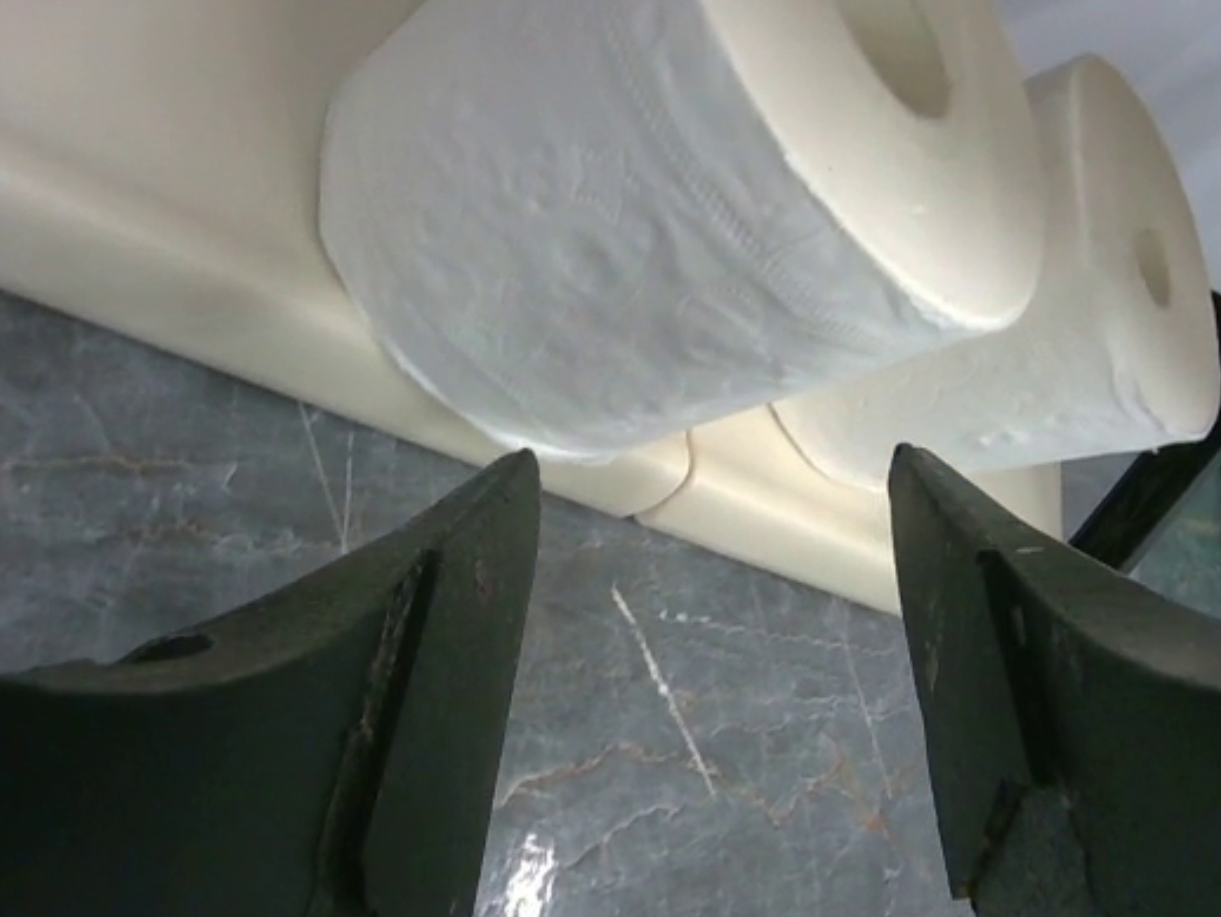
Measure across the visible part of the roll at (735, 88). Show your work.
True size ≈ 14.7 cm
Edge pixels: (321, 225), (990, 5)
Size in pixels = √((990 - 321)² + (225 - 5)²) = 704 px
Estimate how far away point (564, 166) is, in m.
0.142
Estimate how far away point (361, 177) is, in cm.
17.3
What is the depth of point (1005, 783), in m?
0.092
